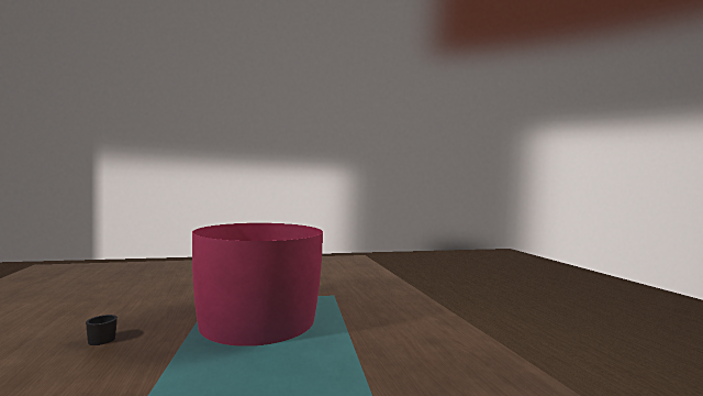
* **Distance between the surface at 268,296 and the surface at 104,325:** 9.7 inches
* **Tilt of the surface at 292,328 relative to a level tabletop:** 82°
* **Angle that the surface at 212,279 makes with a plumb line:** 3°
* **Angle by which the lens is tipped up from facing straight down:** 87°
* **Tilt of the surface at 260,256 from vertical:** 1°
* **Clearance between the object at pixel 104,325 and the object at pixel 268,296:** 4.3 inches
